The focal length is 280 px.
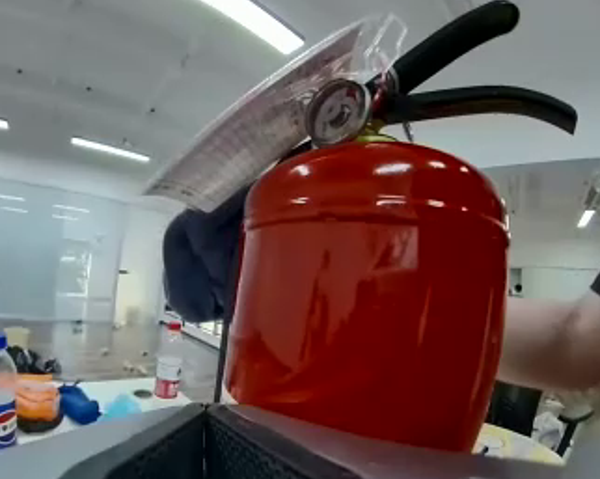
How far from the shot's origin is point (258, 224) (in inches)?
4.39

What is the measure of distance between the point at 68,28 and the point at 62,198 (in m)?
2.732

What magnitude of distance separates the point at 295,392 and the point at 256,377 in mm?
17

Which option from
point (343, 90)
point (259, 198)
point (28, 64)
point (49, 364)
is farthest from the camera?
point (28, 64)

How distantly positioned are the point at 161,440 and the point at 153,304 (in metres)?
5.538

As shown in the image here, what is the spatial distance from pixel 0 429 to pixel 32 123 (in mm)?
5491

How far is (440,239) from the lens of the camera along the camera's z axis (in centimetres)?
9.3

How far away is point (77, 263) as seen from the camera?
3.647m

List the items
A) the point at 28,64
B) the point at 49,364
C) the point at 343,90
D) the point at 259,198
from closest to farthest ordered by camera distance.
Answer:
1. the point at 259,198
2. the point at 343,90
3. the point at 49,364
4. the point at 28,64

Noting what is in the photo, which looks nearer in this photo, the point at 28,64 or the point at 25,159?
the point at 28,64

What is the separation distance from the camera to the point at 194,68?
10.346ft

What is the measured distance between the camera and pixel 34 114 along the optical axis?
10.140 feet

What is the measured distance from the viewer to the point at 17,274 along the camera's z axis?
2.831 m

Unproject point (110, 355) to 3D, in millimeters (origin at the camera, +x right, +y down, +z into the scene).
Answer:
(-2203, 1408, 2674)

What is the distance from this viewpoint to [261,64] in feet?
10.618

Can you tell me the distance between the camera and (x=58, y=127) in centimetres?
353.2

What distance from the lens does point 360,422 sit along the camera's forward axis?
82 mm

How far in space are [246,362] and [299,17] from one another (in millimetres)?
3341

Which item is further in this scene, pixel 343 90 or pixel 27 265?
pixel 27 265

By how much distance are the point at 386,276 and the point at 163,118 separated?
16.076 feet

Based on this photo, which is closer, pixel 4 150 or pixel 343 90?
pixel 343 90

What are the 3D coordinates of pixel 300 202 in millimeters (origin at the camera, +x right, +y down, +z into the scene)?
(1, -13, 100)

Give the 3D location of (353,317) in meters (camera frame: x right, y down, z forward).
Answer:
(0.017, 0.024, 0.089)
